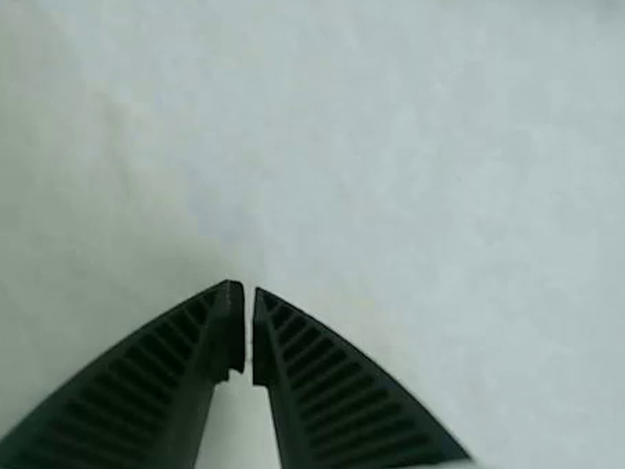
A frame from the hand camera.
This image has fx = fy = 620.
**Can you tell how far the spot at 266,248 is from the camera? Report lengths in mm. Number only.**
141

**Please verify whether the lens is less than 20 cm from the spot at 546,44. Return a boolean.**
true

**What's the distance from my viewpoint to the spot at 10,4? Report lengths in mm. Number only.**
143

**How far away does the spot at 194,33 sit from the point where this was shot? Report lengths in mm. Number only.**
145

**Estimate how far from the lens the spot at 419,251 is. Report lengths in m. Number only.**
0.143

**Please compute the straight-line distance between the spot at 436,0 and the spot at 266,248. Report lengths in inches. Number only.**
2.8

